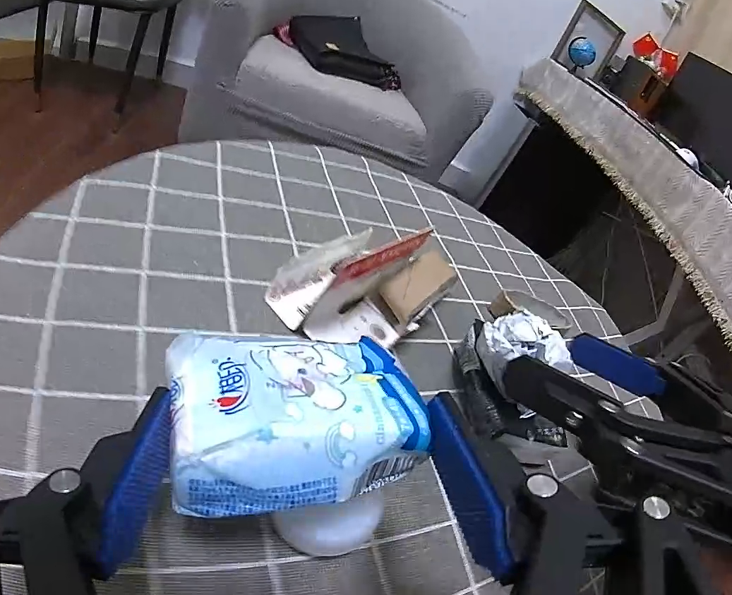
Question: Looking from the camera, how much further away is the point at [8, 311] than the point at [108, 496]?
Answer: 66 millimeters

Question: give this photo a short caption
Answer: gripper with a light blue pack over a grey checked tablecloth.

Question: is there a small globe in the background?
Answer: yes, there's a small blue globe in the background.

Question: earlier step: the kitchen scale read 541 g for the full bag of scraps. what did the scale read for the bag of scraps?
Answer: it read 541 g.

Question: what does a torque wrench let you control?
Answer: it lets you control how tightly a bolt or nut is turned.

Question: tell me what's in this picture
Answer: a gripper with blue pads is around a light blue soft pack above a round table with a grey checked cloth, with some crumpled litter on the table and a grey armchair behind it.

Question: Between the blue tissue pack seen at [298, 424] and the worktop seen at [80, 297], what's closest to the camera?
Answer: the blue tissue pack

